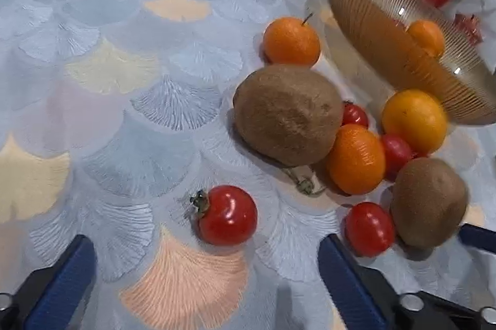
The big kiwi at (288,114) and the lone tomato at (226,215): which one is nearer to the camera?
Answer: The lone tomato
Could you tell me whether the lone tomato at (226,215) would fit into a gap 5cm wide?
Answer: Yes
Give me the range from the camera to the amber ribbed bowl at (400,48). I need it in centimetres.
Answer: 19.6cm
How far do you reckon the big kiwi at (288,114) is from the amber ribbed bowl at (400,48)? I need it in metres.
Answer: 0.130m
